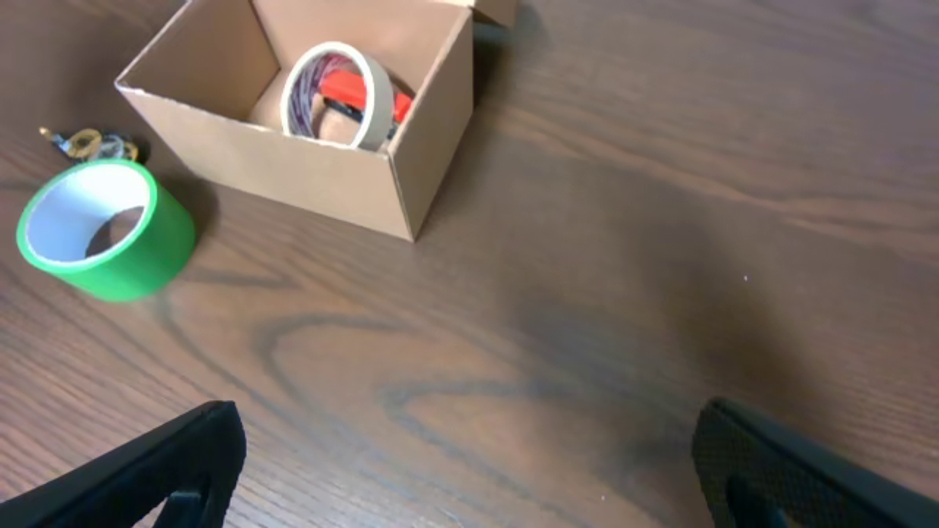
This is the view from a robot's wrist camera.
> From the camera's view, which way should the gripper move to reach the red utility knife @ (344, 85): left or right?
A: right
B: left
B
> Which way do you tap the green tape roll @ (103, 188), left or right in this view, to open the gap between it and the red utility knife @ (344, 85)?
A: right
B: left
B
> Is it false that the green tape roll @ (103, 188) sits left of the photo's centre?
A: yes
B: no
B
